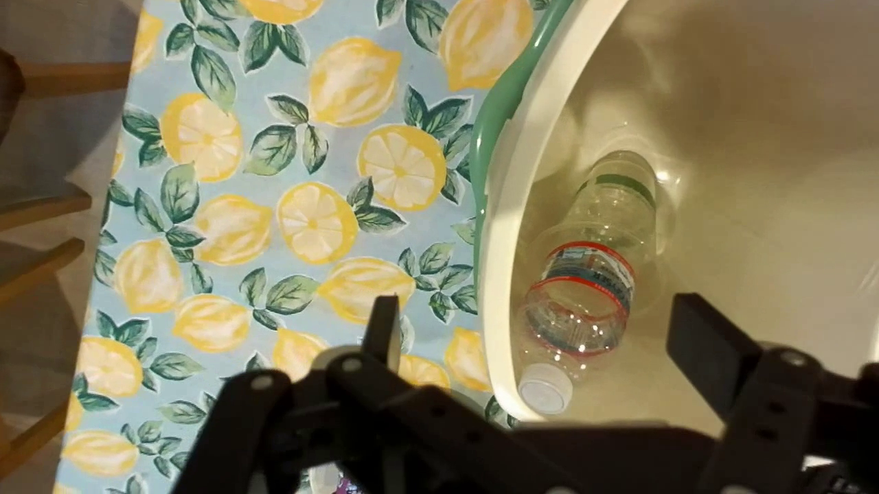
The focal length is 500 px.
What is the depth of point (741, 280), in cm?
35.3
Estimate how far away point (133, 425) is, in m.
0.573
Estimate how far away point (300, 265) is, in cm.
49.3
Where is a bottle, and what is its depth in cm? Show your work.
Pixel: (593, 251)
Edges: (540, 264), (632, 300)
Span in the image = sqrt((632 - 540)**2 + (300 - 264)**2) = 99 px
Physical span ~ 6.1 cm
Depth = focal length * physical span / span in the image = 500 * 6.1 / 99 = 30.8 cm
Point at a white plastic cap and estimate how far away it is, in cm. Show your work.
Pixel: (544, 383)
Edges: (520, 380), (571, 397)
Span in the image = sqrt((571 - 520)**2 + (397 - 380)**2) = 54 px
Physical span ~ 2.9 cm
Depth = focal length * physical span / span in the image = 500 * 2.9 / 54 = 26.9 cm
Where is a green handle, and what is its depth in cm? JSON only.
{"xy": [505, 95], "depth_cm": 34.4}
